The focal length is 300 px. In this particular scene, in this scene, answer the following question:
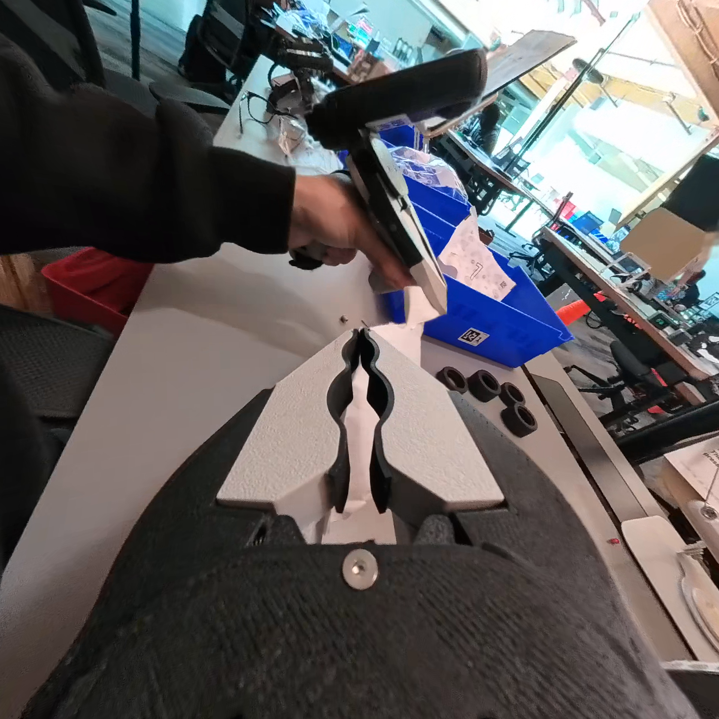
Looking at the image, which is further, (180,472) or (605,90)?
(605,90)

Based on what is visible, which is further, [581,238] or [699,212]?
[581,238]

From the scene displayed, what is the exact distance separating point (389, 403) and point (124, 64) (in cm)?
345.5

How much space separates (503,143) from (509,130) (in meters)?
0.289

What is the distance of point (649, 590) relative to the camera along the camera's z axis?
1.165 feet

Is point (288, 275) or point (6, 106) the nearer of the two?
point (6, 106)

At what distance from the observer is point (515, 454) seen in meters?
0.074

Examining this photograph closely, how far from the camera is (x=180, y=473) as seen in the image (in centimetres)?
6.9

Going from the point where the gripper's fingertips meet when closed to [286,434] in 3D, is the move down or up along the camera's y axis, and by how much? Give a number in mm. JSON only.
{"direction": "down", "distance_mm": 34}

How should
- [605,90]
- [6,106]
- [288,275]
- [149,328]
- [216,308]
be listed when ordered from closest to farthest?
[6,106] → [149,328] → [216,308] → [288,275] → [605,90]

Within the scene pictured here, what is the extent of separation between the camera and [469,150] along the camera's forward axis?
2843 mm

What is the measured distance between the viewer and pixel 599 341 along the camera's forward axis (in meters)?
4.008

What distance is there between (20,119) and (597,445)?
746 mm

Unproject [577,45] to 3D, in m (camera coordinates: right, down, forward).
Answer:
(3.094, -4.456, 4.286)

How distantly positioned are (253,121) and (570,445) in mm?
900

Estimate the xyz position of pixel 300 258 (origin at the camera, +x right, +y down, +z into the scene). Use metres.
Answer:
(-0.057, -0.098, 0.292)

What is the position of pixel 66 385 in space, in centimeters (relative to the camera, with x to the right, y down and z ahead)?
(-22.1, 2.0, 22.7)

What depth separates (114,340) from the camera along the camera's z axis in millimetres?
266

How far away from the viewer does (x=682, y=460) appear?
0.344m

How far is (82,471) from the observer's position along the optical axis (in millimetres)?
175

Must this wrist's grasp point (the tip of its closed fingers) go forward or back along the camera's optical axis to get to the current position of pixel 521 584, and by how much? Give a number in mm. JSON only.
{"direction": "back", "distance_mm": 105}

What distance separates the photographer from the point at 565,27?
14.179 feet

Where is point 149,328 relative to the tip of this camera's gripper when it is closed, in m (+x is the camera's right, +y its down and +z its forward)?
(-0.174, -0.011, 0.097)

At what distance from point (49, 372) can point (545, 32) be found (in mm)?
1549

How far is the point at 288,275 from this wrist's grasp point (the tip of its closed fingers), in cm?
27.0

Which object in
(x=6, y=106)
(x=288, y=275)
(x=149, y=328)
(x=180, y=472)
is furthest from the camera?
(x=288, y=275)

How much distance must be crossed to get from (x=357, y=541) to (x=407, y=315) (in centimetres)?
19.1
